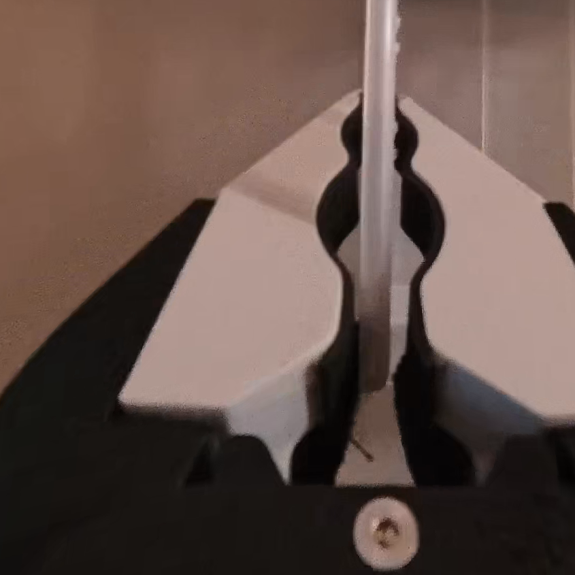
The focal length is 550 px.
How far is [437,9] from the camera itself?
0.175m

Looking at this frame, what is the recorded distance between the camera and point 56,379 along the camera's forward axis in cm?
7.8

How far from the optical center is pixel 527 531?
5.4 cm

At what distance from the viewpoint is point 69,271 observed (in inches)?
7.49

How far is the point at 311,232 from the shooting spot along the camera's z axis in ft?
0.299

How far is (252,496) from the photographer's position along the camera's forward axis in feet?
0.198

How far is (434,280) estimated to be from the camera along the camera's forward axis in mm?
81
